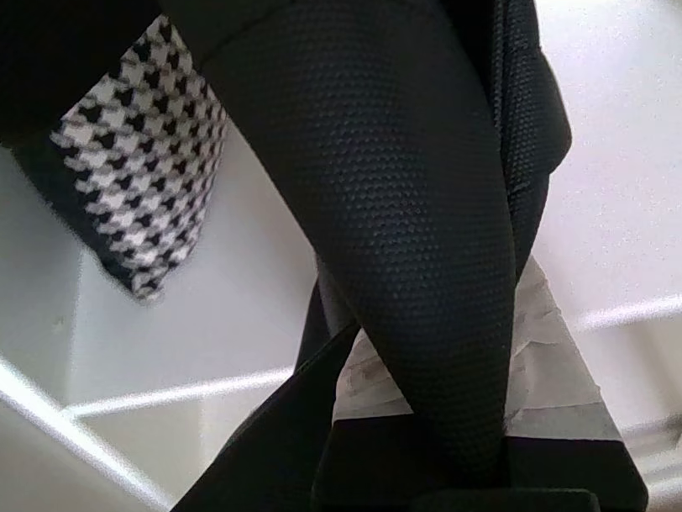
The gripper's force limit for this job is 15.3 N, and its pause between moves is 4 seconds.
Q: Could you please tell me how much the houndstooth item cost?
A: Sorry, the photo can't show its price.
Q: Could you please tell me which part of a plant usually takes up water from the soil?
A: The roots usually take up water from the soil.
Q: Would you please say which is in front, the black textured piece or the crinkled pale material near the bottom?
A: The black textured piece is in front of the crinkled pale material.
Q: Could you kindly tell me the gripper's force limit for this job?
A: The gripper's force limit is 15.3 N.
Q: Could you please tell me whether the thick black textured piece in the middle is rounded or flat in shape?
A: It has a rounded, tube-like shape.
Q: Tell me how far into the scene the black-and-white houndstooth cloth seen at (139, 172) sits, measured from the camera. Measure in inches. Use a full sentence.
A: The photo places the black-and-white houndstooth cloth seen at (139, 172) at a depth of 16.2 inches.
